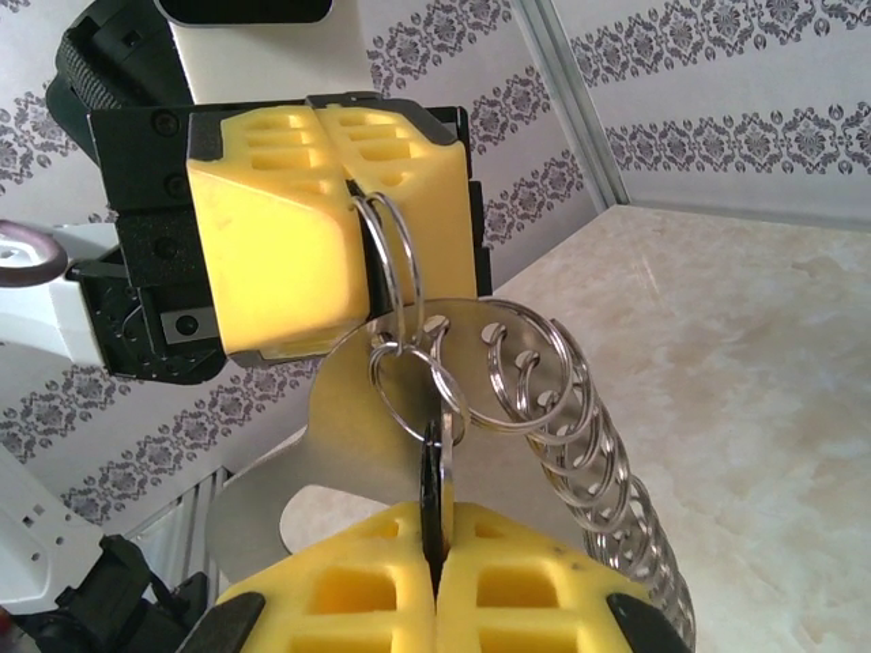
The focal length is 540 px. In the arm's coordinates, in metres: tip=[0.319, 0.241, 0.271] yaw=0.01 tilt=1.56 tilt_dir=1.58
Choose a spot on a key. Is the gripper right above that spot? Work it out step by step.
Key: at (432, 479)
Going straight down, the gripper lands: below the image
Error right in the image: about 0.008 m
Error up in the image: about -0.007 m, ignoring height (the point only appears above the landing spot because of the viewpoint)
Image right, in the arm's axes = (cos(yaw), sin(yaw)) = (cos(0.01), sin(0.01)) = (1.000, 0.010)
Image up, in the arm's axes = (-sin(yaw), cos(yaw)) = (-0.010, 1.000)
Move = error right * image right + error up * image up = 0.008 * (1.000, 0.010) + (-0.007) * (-0.010, 1.000) = (0.008, -0.007) m
New position = tip + move = (0.319, 0.241) + (0.008, -0.007) = (0.327, 0.234) m
Distance to move = sqrt(0.008^2 + (-0.007)^2) = 0.011 m
Lined up (within 0.02 m)? 0.011 < 0.02, so yes
